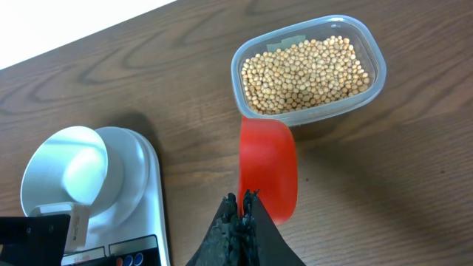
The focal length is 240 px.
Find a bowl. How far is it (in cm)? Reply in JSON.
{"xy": [318, 29], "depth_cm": 28.7}
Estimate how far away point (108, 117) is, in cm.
39.8
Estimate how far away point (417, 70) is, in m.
0.310
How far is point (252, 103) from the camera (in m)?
0.277
